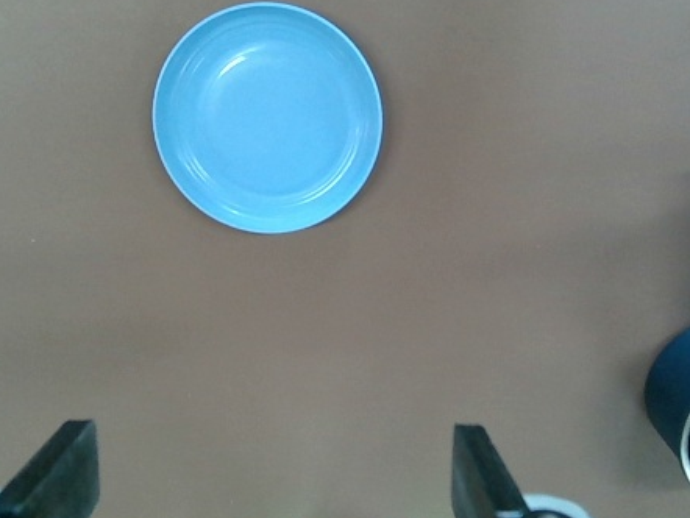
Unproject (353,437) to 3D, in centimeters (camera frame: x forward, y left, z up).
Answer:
(64.9, -0.8, -18.7)

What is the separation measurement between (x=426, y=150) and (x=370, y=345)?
20.2 cm

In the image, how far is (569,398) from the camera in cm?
63.2

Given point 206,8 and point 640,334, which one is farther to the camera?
point 640,334

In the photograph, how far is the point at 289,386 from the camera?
629 millimetres

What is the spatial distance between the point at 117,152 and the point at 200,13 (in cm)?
14.8

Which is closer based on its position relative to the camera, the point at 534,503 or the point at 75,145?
the point at 75,145

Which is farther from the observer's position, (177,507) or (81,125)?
(177,507)

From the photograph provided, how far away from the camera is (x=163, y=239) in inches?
22.66

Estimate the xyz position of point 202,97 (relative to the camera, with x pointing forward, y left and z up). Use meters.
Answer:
(0.524, 0.127, 0.143)

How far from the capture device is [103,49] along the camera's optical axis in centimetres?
51.5

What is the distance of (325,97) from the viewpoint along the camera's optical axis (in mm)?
525

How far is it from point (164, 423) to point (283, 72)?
387 mm

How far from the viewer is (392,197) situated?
22.05 inches

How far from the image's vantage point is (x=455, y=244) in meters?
0.575

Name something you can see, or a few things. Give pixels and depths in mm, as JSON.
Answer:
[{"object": "blue plate", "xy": [269, 119], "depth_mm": 532}]

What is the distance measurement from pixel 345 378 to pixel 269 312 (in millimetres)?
104

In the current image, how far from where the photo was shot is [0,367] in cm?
62.4
